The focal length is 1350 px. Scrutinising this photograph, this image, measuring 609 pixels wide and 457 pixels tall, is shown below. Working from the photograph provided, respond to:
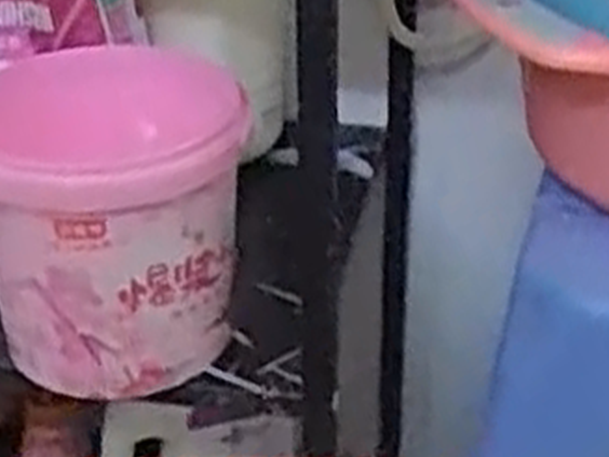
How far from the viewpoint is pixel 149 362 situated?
632 mm

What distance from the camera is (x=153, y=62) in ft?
2.253

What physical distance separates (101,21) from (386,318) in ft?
1.133

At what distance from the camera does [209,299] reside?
0.641 metres

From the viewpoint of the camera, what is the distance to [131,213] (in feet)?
1.913

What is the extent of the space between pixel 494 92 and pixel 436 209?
0.340 ft

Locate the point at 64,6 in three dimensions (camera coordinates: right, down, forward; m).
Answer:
(-0.124, -0.114, 0.694)

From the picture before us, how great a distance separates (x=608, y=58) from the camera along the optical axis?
51.9 cm

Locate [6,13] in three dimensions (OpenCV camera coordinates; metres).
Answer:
(-0.159, -0.114, 0.718)

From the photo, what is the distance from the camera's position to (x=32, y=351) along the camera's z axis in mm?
656

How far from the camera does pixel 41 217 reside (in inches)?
22.68

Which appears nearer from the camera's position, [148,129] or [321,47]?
[321,47]

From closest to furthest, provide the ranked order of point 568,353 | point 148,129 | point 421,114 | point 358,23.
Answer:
point 568,353 < point 148,129 < point 358,23 < point 421,114

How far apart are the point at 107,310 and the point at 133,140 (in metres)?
0.099

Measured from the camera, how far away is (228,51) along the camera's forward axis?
0.778 m

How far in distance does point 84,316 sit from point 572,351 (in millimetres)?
215

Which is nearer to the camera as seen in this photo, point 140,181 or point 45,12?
point 140,181

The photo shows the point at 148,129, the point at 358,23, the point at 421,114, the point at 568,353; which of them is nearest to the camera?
the point at 568,353

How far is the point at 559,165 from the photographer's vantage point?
59.2 cm

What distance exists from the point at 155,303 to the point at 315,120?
11.1cm

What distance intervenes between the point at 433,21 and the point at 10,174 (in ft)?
1.114

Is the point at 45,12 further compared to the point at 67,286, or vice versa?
the point at 45,12

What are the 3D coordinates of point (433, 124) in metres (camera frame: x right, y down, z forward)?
(0.084, -0.068, 0.883)
